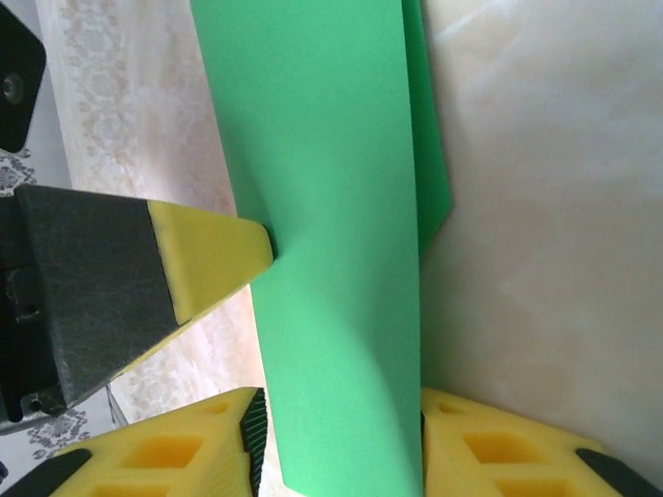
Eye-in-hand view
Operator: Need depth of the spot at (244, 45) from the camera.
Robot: Its depth is about 127 millimetres.
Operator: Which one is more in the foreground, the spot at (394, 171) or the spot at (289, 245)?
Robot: That's the spot at (394, 171).
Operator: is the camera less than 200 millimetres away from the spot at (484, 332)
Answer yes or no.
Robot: yes
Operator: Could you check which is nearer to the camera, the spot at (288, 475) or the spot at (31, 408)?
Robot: Pretty sure it's the spot at (31, 408).
